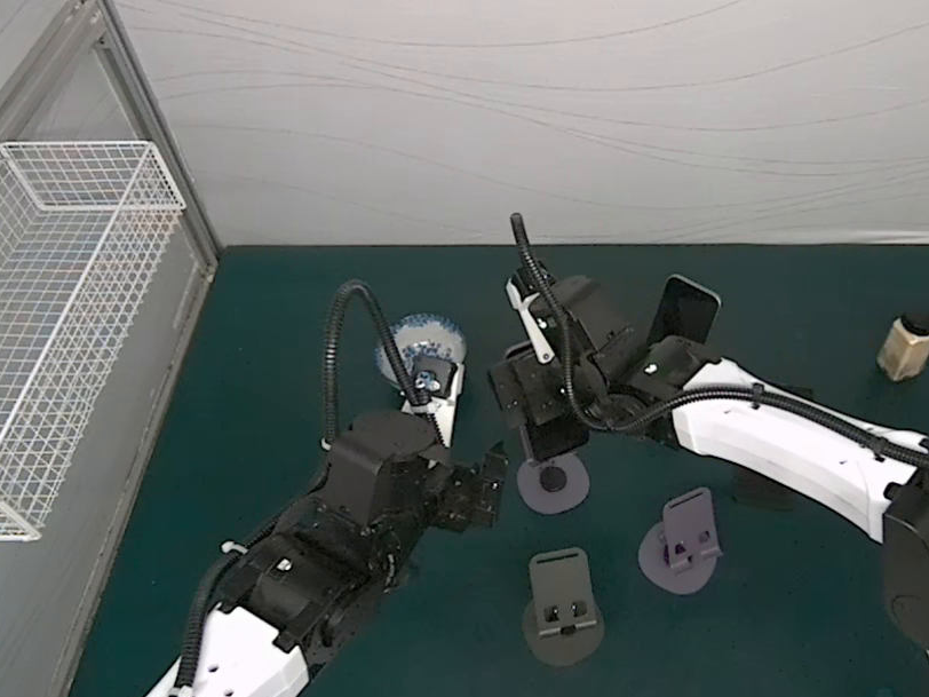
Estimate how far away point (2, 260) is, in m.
0.777
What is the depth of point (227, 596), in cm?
52.4
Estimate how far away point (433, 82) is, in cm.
105.8
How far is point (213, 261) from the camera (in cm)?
124.5
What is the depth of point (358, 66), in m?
1.047
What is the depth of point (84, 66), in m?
0.975
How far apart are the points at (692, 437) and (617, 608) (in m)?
0.348
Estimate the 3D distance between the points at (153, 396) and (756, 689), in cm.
84.5
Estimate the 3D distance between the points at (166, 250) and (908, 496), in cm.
67.6
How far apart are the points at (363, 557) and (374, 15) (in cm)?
66.8
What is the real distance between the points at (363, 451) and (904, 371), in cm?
76.8
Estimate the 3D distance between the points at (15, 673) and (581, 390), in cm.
64.9
